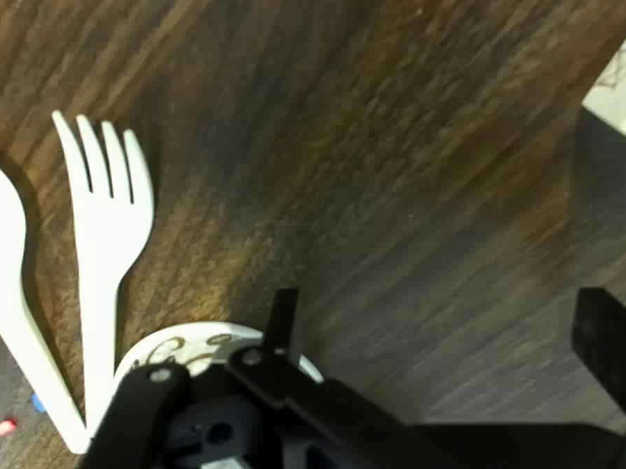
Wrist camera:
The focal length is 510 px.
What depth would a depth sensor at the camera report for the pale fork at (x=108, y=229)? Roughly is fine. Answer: Roughly 17 cm
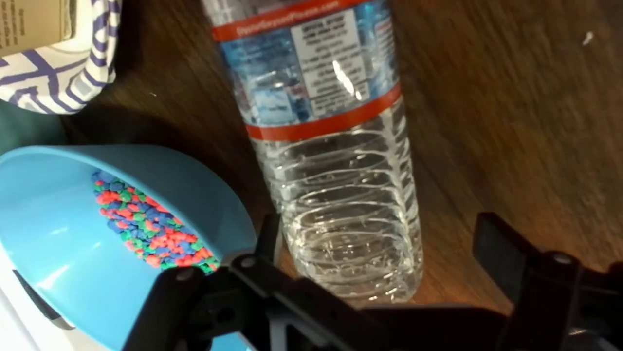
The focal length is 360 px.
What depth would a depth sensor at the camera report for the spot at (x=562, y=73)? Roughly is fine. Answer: Roughly 14 cm
